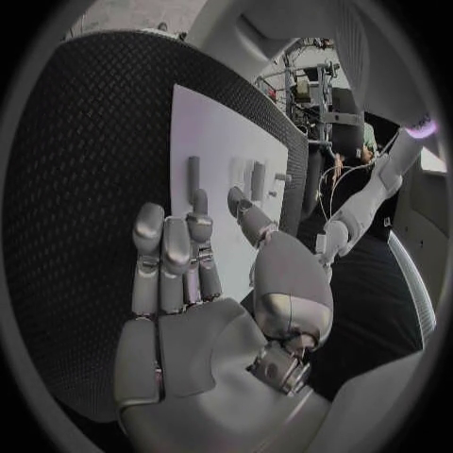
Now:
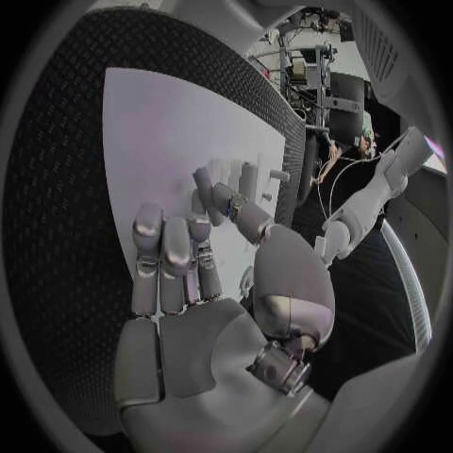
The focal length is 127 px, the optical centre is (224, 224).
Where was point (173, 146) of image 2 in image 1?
[208, 144]
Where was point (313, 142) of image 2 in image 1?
[318, 156]
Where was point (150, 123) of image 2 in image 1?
[195, 126]
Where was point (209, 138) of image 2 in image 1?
[230, 143]
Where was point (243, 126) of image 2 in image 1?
[253, 137]
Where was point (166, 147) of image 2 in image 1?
[204, 144]
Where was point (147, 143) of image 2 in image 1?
[193, 139]
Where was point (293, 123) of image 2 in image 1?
[296, 137]
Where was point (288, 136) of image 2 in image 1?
[291, 148]
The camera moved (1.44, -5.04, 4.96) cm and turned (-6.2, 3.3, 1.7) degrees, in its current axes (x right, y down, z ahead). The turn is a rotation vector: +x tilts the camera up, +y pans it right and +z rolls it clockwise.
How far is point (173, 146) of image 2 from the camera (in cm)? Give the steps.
In image 1: (208, 144)
Lens distortion: too large to triangulate
Estimated depth ~ 10.8 cm
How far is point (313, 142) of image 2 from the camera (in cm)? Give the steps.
In image 1: (318, 156)
Lens distortion: too large to triangulate
Estimated depth ~ 97.0 cm
